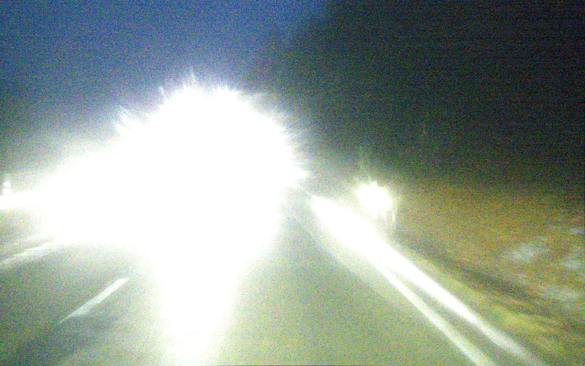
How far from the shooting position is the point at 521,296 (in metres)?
11.0

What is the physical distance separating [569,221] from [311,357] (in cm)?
795

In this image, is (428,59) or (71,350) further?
(428,59)

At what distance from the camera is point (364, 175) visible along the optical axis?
26269 millimetres

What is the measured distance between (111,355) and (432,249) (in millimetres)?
10150

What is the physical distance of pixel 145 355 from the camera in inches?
327

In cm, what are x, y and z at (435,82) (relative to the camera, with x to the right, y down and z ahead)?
(588, -389, 4236)

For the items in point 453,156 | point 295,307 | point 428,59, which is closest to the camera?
point 295,307

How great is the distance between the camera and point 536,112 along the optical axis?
26226mm

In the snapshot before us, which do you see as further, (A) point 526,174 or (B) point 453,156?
(B) point 453,156

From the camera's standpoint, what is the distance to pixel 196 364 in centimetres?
793

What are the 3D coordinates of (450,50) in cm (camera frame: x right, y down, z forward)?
(570, -455, 3716)

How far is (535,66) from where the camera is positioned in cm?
2683

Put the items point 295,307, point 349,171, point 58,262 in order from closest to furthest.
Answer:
point 295,307 → point 58,262 → point 349,171

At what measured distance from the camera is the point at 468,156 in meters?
30.8

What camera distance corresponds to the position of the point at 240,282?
1330cm

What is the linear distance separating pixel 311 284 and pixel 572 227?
12.7 ft

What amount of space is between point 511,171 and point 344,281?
9.53 m

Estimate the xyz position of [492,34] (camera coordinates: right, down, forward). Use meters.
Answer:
(6.11, -4.36, 31.65)

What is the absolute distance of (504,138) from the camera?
96.0 feet

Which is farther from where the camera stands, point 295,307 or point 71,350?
point 295,307

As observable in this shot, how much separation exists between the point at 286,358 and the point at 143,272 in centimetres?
627

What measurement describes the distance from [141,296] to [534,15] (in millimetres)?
15692
